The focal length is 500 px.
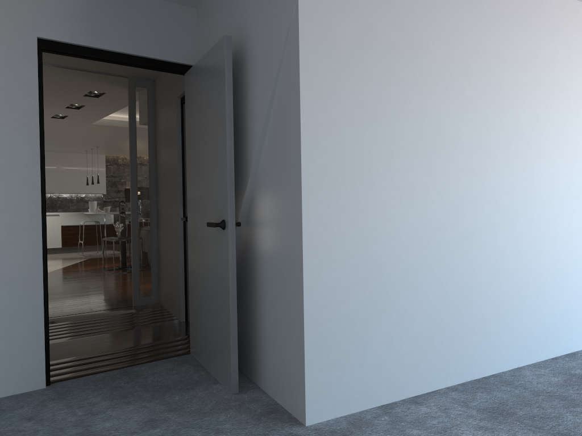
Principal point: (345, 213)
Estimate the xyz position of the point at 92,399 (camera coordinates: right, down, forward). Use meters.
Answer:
(-1.42, 1.04, 2.80)

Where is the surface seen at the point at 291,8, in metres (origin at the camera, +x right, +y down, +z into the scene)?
(-0.27, -1.00, 2.44)

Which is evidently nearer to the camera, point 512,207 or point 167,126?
point 512,207

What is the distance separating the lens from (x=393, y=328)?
2691 mm

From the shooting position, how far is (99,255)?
11.5 meters

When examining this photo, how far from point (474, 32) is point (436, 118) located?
63 cm

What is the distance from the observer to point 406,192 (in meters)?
2.74

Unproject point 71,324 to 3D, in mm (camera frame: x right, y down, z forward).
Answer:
(-2550, 1035, 4640)

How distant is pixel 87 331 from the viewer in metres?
4.35

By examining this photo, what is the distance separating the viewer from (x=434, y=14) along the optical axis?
9.32 feet

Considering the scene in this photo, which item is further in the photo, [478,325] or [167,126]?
[167,126]

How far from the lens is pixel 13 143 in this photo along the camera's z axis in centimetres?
288

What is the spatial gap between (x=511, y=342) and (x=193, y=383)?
200 centimetres

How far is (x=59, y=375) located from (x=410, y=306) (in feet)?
7.56

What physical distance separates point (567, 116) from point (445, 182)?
125cm

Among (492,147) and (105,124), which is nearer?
(492,147)

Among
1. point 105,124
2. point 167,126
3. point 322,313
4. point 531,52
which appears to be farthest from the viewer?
point 105,124

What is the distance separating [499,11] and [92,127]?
306 inches

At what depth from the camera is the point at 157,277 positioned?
5.62 metres

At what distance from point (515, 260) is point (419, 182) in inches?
36.8

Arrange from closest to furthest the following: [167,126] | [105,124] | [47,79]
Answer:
1. [167,126]
2. [47,79]
3. [105,124]

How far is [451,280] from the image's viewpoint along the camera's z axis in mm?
2918

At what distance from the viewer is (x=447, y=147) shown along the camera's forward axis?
9.50ft
